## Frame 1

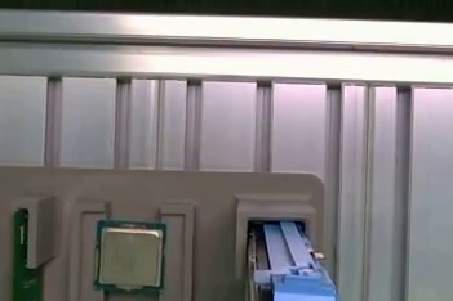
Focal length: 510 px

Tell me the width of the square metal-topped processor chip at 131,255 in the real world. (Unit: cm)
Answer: 3.6
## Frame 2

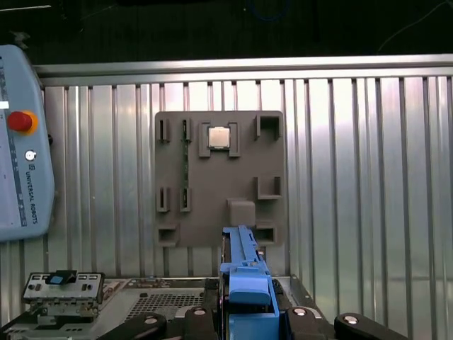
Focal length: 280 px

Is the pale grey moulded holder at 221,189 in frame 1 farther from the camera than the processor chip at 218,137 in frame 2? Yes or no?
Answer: No.
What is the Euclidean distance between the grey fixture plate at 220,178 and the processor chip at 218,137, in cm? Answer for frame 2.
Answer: 6.5
